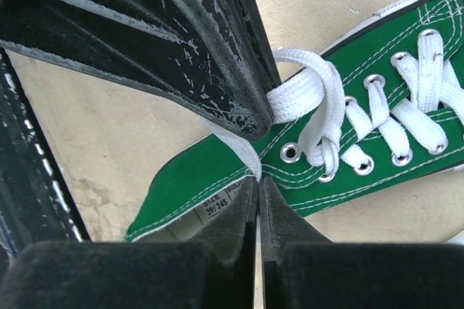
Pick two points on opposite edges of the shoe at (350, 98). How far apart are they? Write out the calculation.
True span ≈ 7.9 cm
Endpoints: (334, 43), (378, 189)
Apparent span = sqrt((378 - 334)^2 + (189 - 43)^2) = 152 px
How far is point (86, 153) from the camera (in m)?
0.245
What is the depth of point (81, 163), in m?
0.247
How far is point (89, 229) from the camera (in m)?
0.250
